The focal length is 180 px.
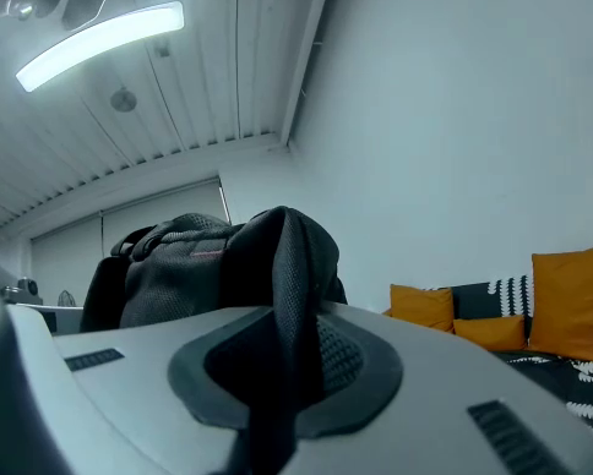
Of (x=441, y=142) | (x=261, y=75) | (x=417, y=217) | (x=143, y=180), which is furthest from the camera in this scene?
(x=143, y=180)

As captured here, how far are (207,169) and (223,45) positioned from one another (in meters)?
1.218

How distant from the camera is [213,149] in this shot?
5.883 ft

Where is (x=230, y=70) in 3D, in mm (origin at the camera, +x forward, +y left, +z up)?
(1082, 534, 1328)

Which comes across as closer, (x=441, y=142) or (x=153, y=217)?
(x=441, y=142)

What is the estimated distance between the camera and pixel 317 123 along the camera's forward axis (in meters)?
1.470

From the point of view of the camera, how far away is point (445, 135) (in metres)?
0.637

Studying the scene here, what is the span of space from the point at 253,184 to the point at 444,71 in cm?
180.6

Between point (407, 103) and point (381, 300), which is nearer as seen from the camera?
point (407, 103)

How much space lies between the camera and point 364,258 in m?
1.576

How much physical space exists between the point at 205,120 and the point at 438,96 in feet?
6.115

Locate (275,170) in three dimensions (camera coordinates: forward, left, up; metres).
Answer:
(1.978, 0.243, 0.749)

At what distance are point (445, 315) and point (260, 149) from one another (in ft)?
7.129

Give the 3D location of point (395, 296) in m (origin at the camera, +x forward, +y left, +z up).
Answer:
(1.096, -0.624, -0.391)

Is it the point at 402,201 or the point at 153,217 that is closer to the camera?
the point at 402,201

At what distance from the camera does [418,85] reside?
61.6 centimetres

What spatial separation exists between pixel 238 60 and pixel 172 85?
1.864 feet

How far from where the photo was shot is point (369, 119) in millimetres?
987

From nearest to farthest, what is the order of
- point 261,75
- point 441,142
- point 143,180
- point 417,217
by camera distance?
1. point 441,142
2. point 417,217
3. point 261,75
4. point 143,180

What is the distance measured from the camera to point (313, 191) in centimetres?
195.5

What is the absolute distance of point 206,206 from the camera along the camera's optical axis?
1.908 meters

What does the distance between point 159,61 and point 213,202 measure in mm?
1433

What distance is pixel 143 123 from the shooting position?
1174 mm
